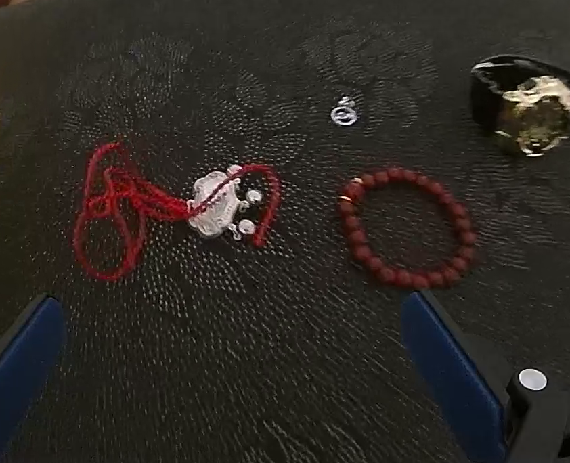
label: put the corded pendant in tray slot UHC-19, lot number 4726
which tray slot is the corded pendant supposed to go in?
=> it should go in tray slot UHC-19.
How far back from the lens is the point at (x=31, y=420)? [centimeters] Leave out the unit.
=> 14.1
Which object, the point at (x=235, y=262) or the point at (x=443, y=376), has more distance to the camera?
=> point at (x=235, y=262)
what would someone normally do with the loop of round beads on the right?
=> it's normally worn around the wrist as a bracelet.
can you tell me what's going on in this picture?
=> a few pieces of jewellery are spread out on a dark surface with a raised leafy pattern. there's a pendant on a red cord, a loop of dark red beads, a tiny silvery charm and a shiny black and gold object at the right edge. two blue gripper fingers reach in from the bottom corners, and they aren't holding anything.
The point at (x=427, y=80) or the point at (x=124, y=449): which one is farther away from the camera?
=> point at (x=427, y=80)
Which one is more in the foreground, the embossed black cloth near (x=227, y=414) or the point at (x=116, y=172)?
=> embossed black cloth near (x=227, y=414)
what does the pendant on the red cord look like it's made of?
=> silver-coloured metal
